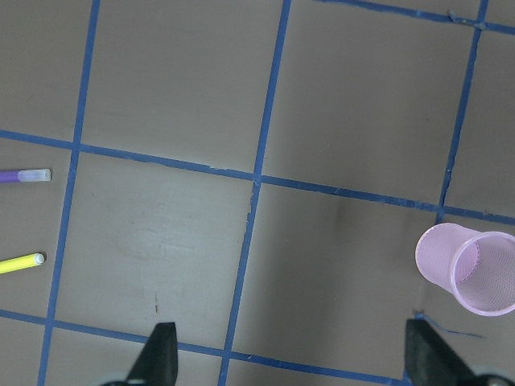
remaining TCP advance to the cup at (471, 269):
12.3 in
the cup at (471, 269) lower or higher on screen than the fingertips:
higher
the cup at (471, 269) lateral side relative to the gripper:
right
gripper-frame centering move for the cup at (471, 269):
right 10.1 in / down 2.9 in
